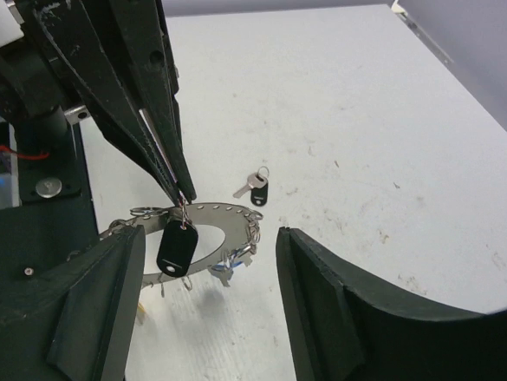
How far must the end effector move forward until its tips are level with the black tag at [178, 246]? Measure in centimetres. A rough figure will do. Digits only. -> 4
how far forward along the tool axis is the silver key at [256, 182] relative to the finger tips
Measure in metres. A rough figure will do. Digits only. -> 0.25
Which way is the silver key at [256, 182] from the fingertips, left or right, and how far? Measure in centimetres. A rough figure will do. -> right by 6
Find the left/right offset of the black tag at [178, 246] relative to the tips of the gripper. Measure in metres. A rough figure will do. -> left by 0.02
